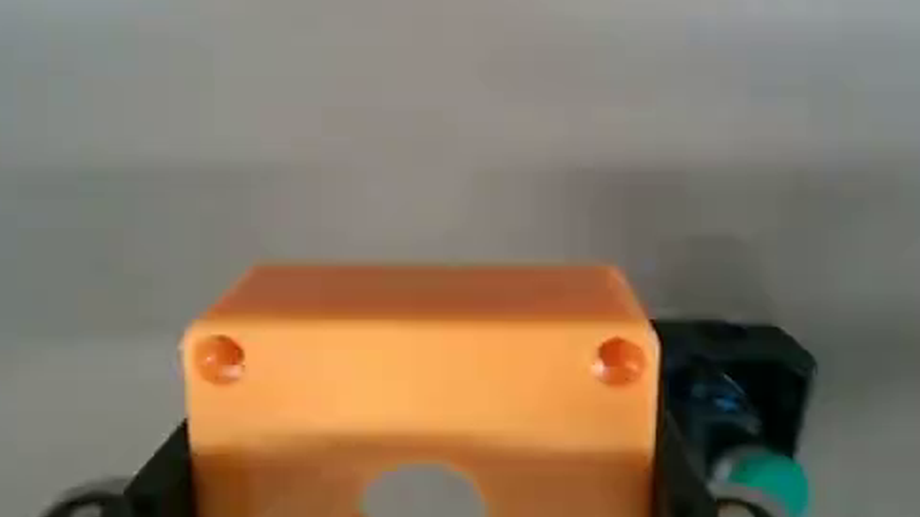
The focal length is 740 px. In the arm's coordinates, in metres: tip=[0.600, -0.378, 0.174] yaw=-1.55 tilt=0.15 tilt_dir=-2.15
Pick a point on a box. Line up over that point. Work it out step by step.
Box: pixel (421, 434)
Going straight down, the gripper lands at: (416, 210)
Error right in the picture ≈ -0.005 m
Error up in the picture ≈ 0.017 m (measured parallel to the ground, though from here the point appears below the landing spot)
Picture right, in the arm's axes = (cos(yaw), sin(yaw)) = (cos(-1.55), sin(-1.55)) = (0.021, -1.000)
Picture up, in the arm's axes = (-sin(yaw), cos(yaw)) = (1.000, 0.021)
Move = error right · picture right + error up · picture up = -0.005 · (0.021, -1.000) + 0.017 · (1.000, 0.021) = (0.017, 0.005) m
Goal = tip + move = (0.600, -0.378) + (0.017, 0.005) = (0.617, -0.373) m
Distance to move = √(0.017² + 0.005²) = 0.018 m
Lined up already (within 0.02 m)? 0.018 < 0.02, so yes
